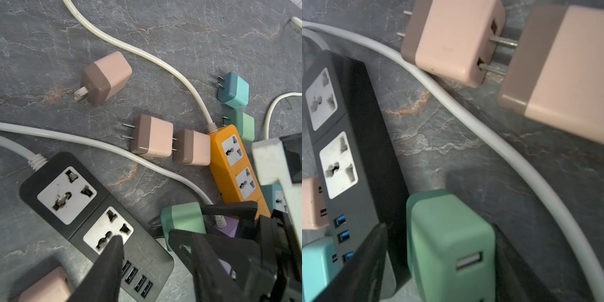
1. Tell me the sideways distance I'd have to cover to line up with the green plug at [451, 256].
right 0.007 meters
